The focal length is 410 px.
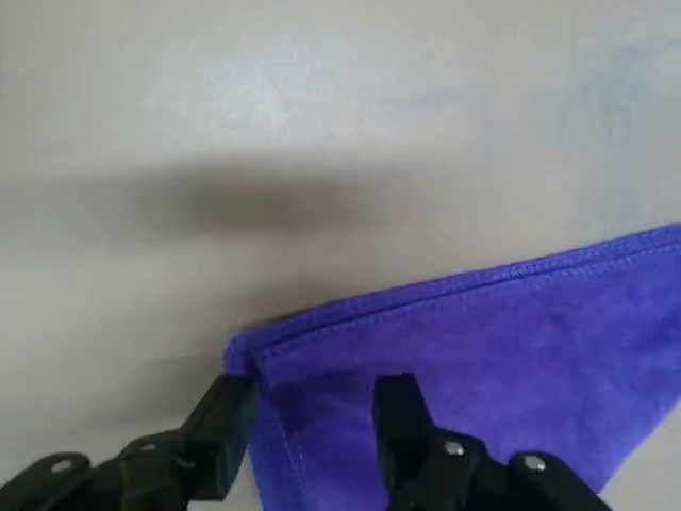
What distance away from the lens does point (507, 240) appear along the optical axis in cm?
17.9

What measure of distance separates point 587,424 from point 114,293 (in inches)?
8.97

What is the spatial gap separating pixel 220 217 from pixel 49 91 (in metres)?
0.072

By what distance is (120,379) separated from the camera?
0.556 feet

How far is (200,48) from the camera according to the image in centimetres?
14.6

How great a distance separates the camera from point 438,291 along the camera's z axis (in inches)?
7.00

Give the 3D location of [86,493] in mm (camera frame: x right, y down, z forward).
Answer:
(-54, 49, 86)

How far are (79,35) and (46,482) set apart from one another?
0.138 m

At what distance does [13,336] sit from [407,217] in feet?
0.534

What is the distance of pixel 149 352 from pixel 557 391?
0.612 ft

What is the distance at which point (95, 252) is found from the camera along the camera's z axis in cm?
15.7

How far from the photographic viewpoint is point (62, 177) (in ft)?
0.489

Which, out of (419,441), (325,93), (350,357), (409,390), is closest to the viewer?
(419,441)

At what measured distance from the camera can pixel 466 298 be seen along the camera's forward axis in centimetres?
17.9

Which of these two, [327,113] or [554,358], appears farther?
[554,358]

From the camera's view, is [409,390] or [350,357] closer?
[409,390]

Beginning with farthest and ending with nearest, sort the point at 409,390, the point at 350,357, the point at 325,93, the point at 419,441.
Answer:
the point at 350,357, the point at 325,93, the point at 409,390, the point at 419,441

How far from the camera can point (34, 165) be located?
14.7cm

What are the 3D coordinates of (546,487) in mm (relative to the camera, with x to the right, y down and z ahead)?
(42, 47, 84)

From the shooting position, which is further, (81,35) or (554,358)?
(554,358)

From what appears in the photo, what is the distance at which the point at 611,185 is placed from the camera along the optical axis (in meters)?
0.181

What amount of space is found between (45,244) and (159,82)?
7.4 centimetres

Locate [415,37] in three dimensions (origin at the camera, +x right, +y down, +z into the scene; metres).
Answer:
(0.027, -0.084, 0.155)
